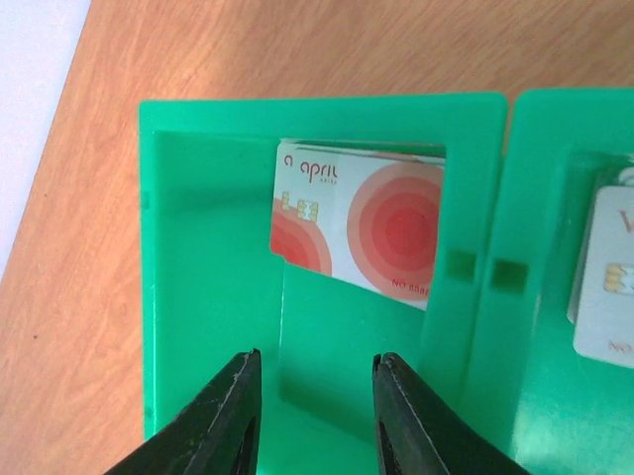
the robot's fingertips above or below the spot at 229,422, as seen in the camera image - above
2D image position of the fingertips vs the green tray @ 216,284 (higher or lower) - lower
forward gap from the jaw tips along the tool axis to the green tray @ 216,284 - 3 inches
